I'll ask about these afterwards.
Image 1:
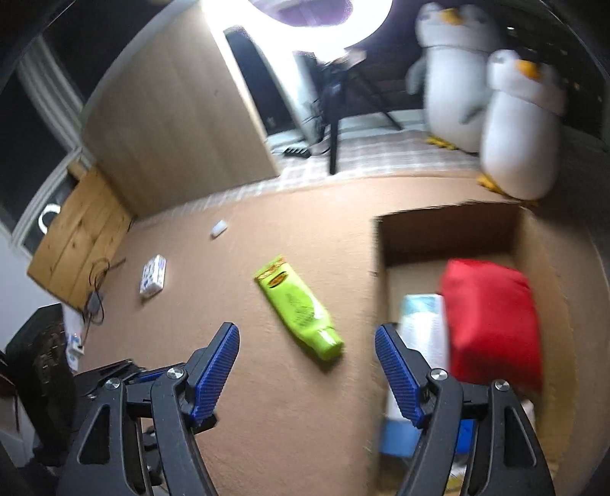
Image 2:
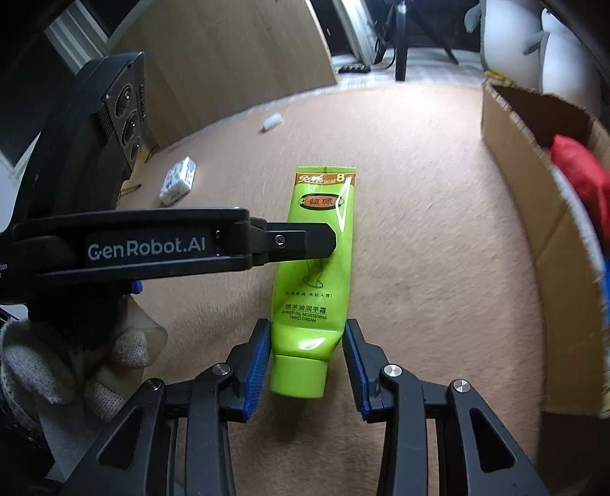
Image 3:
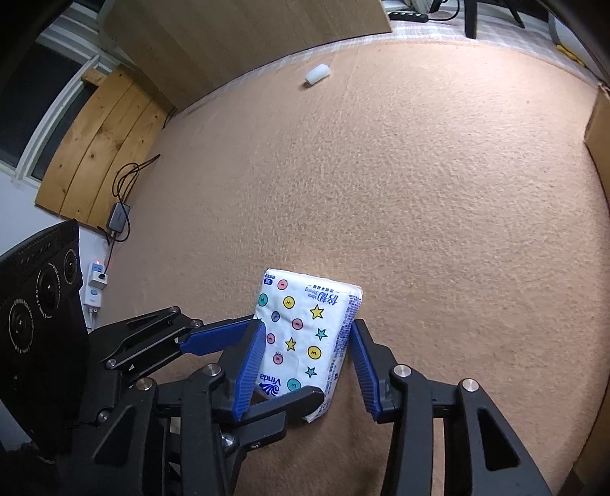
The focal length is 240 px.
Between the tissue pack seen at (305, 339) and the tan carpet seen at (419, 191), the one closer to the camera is the tissue pack.
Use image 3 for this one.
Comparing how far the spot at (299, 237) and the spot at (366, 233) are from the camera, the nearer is the spot at (366, 233).
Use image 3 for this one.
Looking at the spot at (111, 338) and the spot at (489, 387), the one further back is the spot at (111, 338).
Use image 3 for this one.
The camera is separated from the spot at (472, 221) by 0.11 metres.
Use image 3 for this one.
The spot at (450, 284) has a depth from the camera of 0.11 metres.
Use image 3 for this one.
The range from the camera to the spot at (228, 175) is 0.23 metres.
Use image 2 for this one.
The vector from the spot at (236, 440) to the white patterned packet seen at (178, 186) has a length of 0.32 metres.
